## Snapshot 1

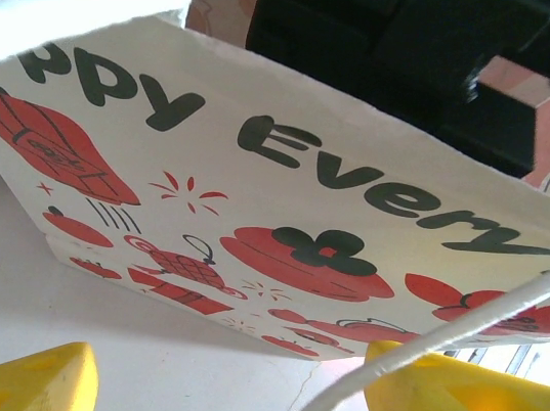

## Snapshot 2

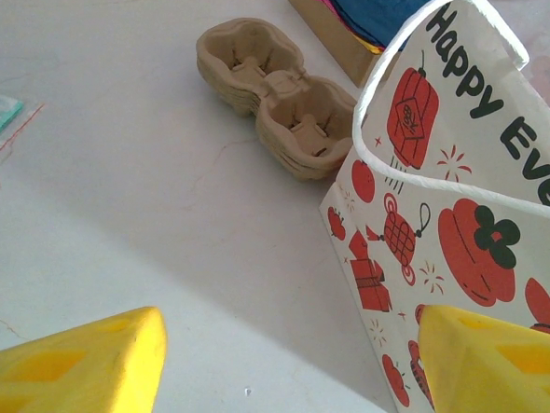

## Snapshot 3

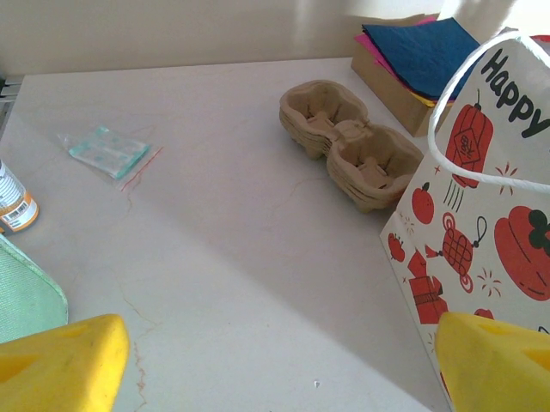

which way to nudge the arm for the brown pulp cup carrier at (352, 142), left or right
right
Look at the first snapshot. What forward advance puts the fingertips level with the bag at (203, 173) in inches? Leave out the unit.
1.2
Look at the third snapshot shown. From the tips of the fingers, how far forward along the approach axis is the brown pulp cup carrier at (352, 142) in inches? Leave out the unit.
13.6
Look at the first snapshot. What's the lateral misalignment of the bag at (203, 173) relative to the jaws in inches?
0.3 left
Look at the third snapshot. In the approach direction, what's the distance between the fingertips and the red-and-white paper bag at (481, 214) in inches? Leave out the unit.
5.7
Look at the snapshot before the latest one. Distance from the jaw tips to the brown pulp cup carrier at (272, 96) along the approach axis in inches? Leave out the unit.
12.5
